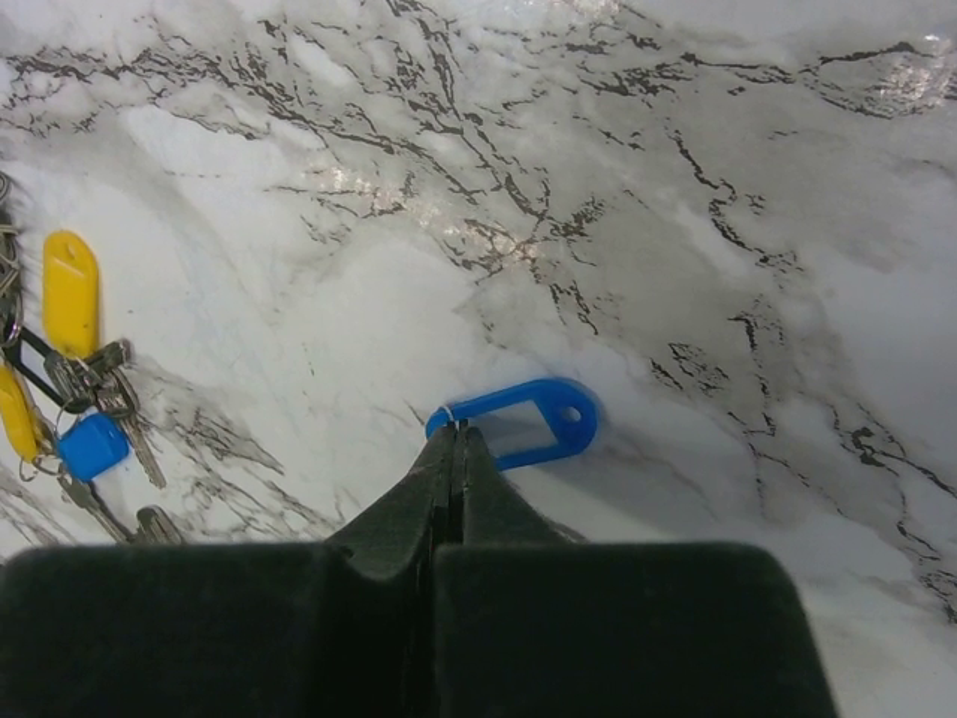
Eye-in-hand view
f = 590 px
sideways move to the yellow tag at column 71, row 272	13 centimeters to the left.
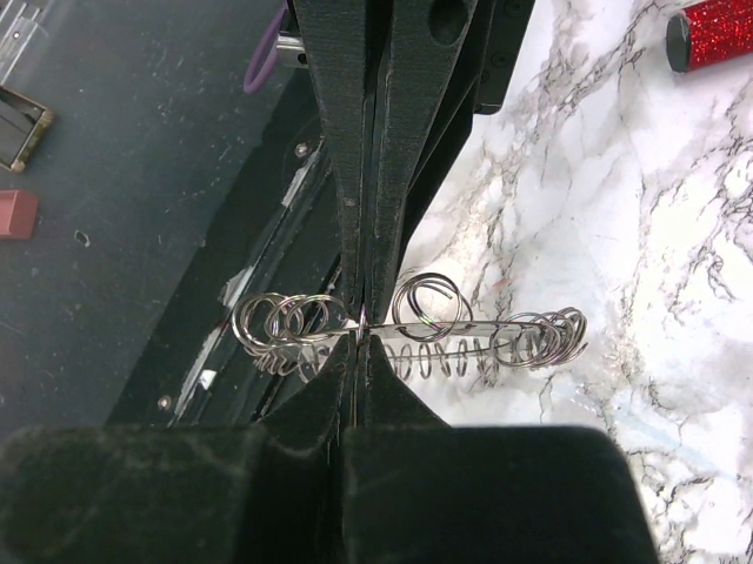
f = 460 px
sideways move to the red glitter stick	21 centimeters to the right.
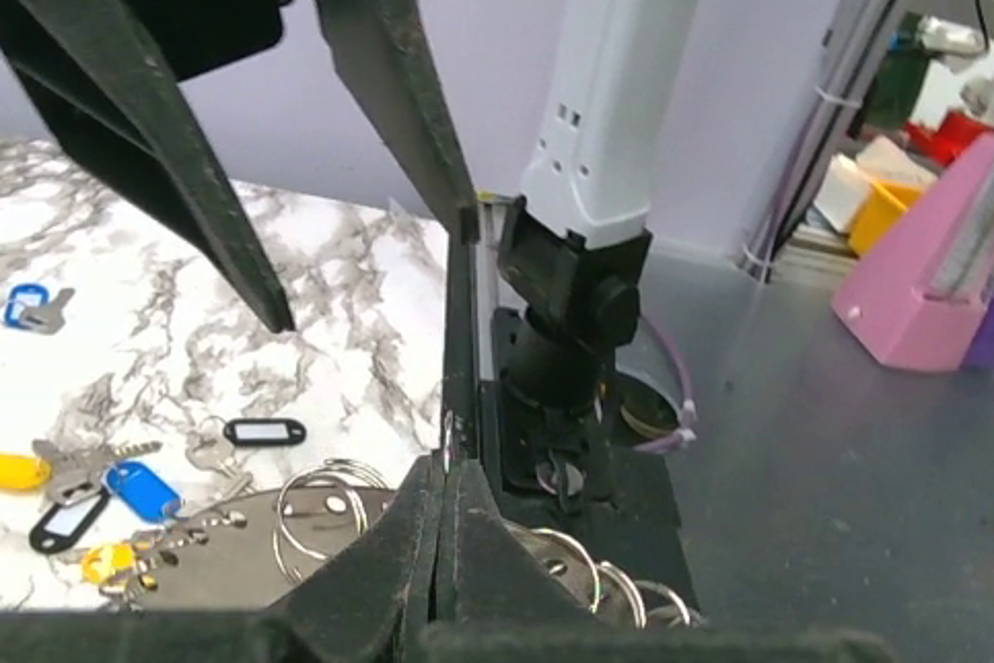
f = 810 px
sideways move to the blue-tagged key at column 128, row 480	18 centimeters to the left.
